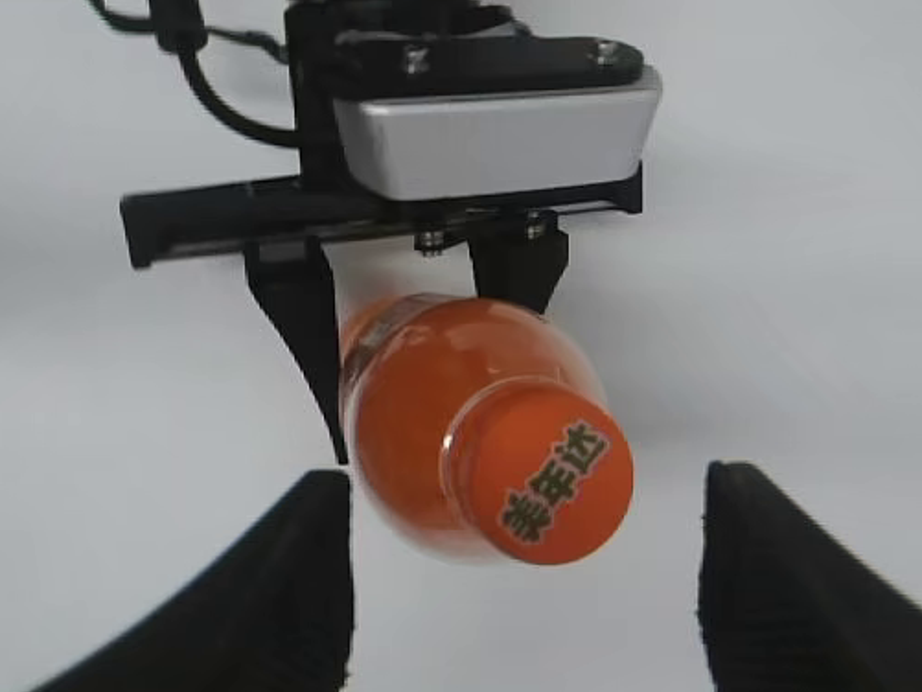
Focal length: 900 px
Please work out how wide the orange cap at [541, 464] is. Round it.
roughly 3 centimeters
